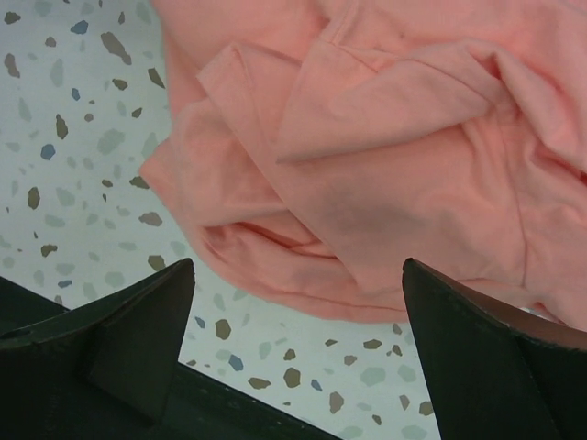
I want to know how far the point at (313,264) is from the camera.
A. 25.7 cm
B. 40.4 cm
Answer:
A
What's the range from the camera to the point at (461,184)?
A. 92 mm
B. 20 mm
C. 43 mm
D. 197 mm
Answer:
D
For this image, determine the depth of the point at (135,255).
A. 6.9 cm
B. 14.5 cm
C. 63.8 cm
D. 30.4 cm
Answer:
D
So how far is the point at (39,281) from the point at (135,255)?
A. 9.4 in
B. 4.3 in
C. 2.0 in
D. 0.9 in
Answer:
B
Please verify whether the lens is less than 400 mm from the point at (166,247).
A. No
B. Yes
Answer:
B
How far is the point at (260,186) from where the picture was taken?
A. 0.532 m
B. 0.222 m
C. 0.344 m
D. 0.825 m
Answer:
B
